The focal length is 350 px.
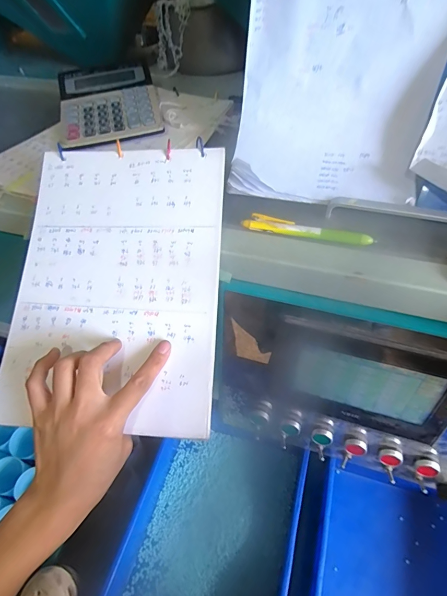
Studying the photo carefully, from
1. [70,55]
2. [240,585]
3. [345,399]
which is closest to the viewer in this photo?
[345,399]

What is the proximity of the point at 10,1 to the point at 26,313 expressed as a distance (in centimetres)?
60.9

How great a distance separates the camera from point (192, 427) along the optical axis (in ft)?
1.019

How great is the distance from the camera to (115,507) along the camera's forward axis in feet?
2.236

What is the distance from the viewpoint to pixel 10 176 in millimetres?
461

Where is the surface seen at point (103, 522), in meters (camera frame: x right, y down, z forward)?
(-0.232, 0.432, 0.675)

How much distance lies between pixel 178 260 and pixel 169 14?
20.22 inches

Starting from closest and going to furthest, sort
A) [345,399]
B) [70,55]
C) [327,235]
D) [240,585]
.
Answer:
[327,235]
[345,399]
[240,585]
[70,55]

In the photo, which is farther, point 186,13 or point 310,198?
point 186,13

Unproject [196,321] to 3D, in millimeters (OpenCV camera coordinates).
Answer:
(-26, 23, 338)

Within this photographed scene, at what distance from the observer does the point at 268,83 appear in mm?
414

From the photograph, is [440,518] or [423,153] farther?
[440,518]

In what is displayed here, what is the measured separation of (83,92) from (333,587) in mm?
916

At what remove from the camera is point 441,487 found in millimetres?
453

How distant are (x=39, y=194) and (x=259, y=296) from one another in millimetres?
273

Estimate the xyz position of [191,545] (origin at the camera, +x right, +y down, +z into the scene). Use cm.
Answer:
(-5.8, 45.4, 64.4)

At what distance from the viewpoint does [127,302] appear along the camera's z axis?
35.1 centimetres

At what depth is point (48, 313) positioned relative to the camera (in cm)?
35.6

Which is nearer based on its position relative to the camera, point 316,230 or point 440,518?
point 316,230

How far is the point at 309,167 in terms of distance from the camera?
416mm

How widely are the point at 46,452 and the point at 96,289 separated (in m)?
0.155

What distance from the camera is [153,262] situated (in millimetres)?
361

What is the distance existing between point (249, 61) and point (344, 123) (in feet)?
0.439
